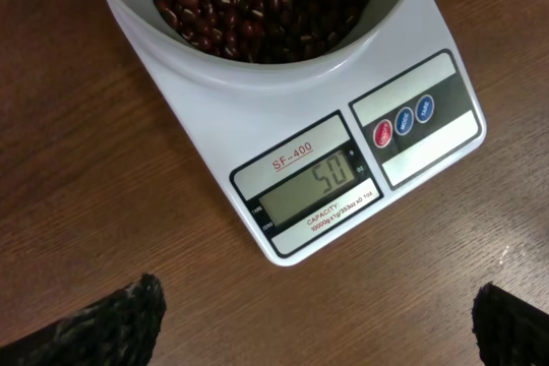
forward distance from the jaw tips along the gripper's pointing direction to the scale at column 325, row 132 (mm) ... 99
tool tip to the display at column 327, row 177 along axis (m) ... 0.09
